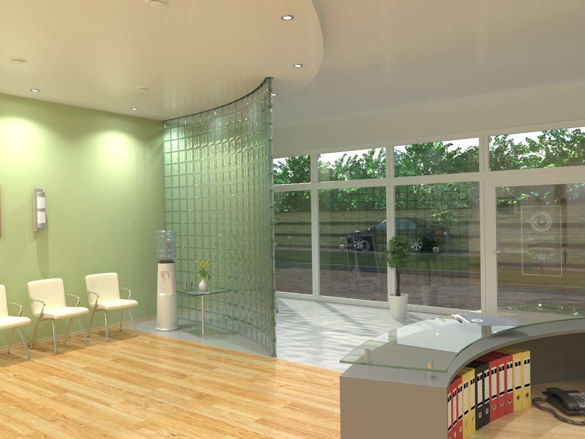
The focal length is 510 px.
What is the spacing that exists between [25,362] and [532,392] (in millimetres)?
5601

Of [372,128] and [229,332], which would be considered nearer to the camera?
[229,332]

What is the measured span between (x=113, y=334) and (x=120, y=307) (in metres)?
0.60

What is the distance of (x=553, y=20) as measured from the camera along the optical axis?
15.8ft

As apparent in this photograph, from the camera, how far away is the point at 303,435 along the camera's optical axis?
3910mm

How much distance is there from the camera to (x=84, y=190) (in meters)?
7.52

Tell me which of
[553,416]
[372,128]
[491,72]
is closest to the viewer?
[553,416]

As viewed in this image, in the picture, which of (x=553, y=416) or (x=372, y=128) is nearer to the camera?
(x=553, y=416)

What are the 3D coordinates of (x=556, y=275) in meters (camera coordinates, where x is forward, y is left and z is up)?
(7.47, -3.90, -0.83)

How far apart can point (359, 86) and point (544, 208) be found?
10.9 feet

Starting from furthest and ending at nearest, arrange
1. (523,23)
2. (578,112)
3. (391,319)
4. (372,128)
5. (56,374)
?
(372,128), (391,319), (578,112), (56,374), (523,23)

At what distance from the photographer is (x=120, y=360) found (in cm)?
606

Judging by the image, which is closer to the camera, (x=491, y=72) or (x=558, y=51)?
(x=558, y=51)

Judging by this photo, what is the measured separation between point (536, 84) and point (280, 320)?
519cm

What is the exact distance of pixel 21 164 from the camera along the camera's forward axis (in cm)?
680

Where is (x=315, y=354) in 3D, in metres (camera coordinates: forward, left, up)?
(6.17, -0.27, -1.64)

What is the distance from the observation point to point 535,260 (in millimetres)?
7636

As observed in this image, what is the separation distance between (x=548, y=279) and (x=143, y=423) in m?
6.11

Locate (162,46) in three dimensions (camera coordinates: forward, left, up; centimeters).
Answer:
(490, 126, 167)

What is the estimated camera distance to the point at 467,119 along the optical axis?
26.5 feet

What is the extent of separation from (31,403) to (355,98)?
5.86 meters

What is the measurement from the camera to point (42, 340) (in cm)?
699

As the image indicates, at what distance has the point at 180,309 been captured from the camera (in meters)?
8.46
